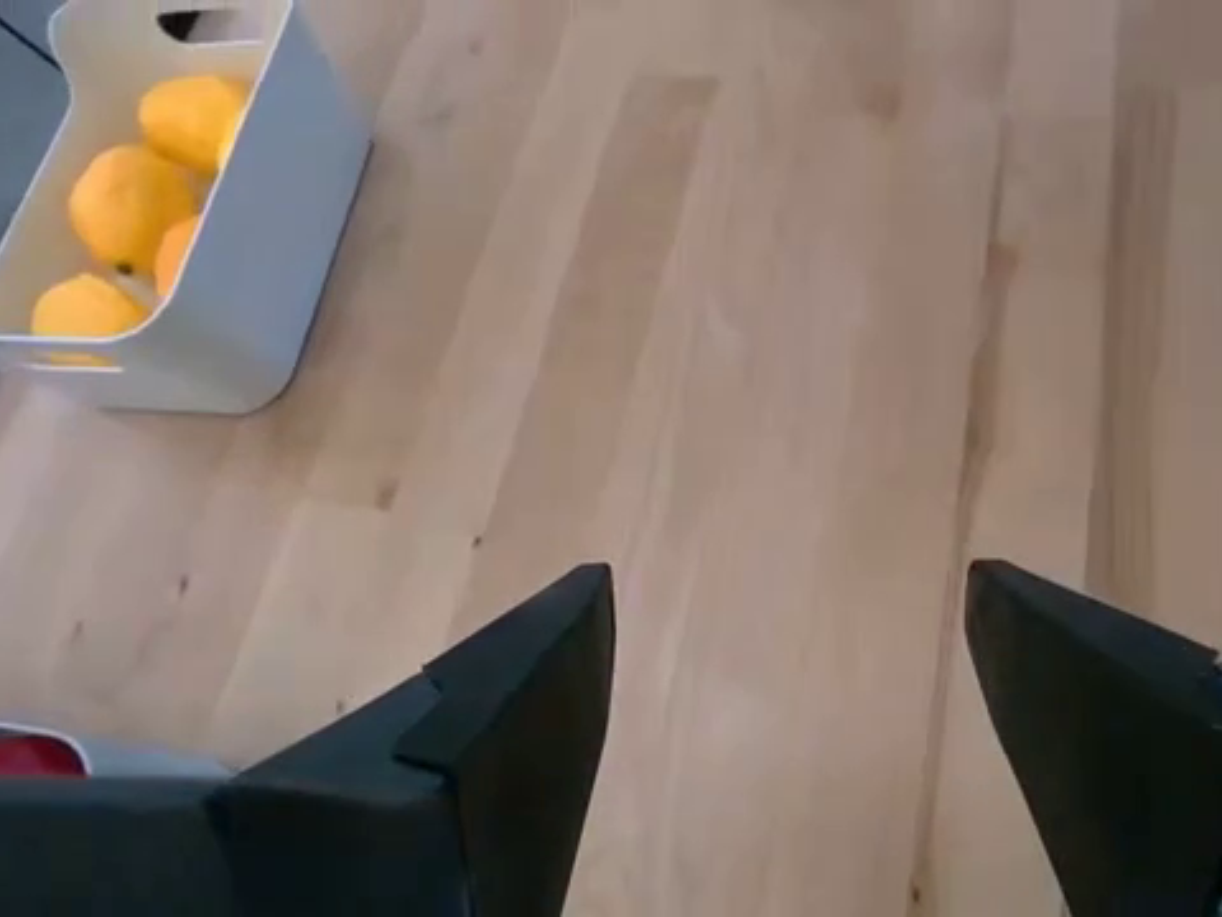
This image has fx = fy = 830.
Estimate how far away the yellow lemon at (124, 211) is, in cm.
41.1
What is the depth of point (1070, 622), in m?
0.08
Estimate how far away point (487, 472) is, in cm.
35.6
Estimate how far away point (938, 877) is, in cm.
26.9
